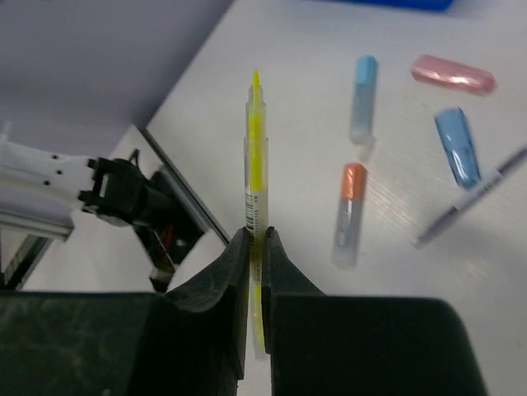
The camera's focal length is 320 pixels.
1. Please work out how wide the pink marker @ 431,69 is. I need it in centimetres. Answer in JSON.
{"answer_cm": 2.8}
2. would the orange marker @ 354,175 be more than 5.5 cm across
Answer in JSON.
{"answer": false}
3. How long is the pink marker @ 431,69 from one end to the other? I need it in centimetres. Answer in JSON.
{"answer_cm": 8.6}
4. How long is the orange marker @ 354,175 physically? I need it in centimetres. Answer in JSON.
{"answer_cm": 11.8}
